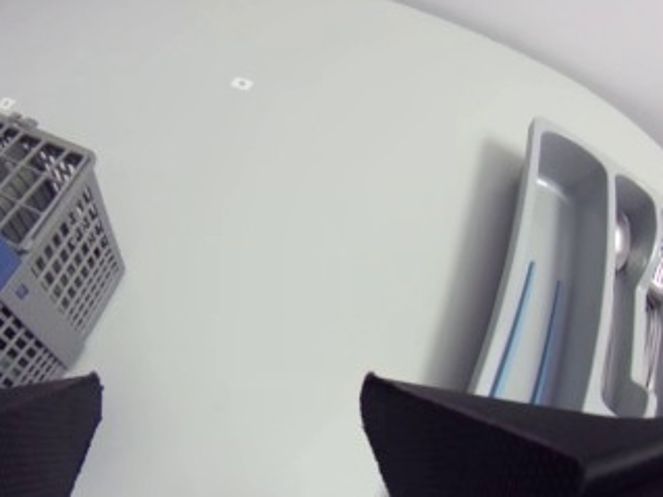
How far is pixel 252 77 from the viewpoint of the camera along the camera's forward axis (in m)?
0.429

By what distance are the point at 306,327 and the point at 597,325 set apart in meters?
0.210

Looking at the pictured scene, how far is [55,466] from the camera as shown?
2.74 inches

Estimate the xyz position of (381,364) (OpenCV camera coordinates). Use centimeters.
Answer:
(3.4, 7.6, 30.5)

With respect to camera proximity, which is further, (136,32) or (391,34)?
(391,34)

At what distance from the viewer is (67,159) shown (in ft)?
0.659

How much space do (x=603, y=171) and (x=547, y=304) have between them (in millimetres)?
137

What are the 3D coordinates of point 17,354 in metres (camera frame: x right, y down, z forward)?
(-0.155, 0.054, 0.194)

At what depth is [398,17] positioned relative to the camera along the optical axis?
53.9 centimetres

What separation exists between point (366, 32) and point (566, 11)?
0.276m

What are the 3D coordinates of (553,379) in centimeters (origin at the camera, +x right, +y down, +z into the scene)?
(17.0, 9.4, 31.8)

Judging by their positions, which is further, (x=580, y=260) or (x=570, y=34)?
(x=570, y=34)

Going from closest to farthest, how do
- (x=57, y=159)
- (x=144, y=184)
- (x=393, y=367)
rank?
(x=57, y=159) < (x=393, y=367) < (x=144, y=184)

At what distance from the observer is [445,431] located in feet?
0.250

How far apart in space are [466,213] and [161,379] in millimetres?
272

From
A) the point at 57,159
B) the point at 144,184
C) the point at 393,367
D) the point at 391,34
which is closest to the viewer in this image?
the point at 57,159

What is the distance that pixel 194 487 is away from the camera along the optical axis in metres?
0.241

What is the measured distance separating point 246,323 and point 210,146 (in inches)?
6.22

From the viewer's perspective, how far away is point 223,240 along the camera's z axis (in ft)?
1.083

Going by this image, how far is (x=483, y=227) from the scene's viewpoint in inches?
15.11

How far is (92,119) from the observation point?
36.9 cm

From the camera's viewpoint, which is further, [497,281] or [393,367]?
[497,281]

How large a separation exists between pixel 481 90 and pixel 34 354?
1.600 ft
